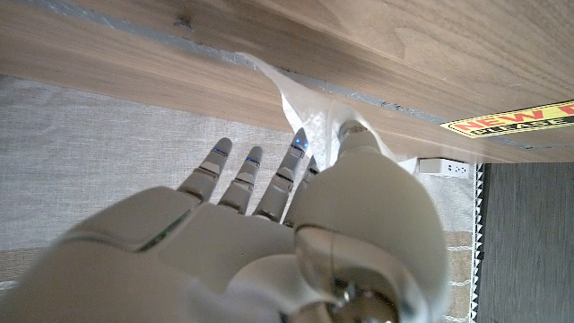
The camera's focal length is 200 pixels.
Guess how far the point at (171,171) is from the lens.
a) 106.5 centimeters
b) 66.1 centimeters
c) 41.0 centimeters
c) 41.0 centimeters
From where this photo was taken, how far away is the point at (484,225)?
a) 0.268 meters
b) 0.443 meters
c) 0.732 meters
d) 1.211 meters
c) 0.732 meters
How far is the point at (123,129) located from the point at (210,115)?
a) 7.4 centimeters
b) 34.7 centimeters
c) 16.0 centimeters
c) 16.0 centimeters
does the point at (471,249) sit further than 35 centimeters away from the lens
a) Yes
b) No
a) Yes
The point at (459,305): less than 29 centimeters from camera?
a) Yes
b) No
b) No
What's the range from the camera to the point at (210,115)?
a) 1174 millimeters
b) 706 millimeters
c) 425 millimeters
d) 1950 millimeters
c) 425 millimeters
